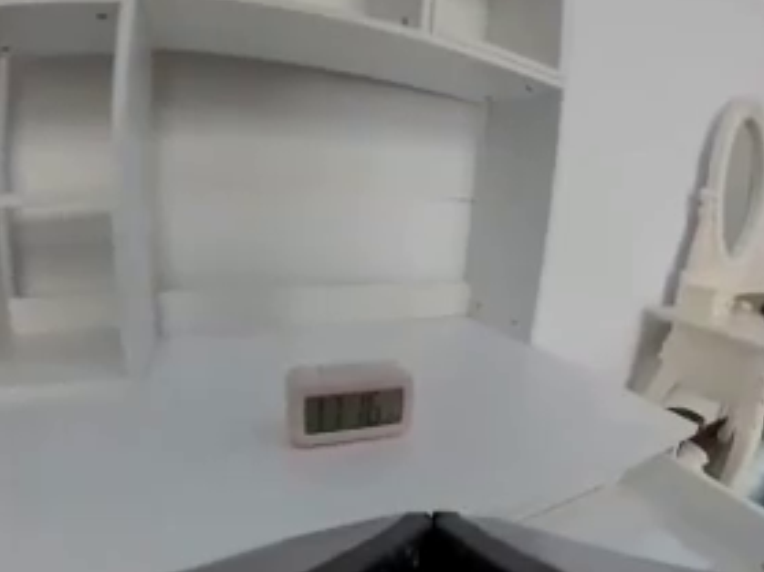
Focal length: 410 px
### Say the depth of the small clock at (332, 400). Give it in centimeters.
Looks like 42 centimeters.

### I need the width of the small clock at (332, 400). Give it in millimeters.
Around 82 millimeters, I'd say.

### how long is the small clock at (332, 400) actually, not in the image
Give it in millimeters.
That's around 129 millimeters.

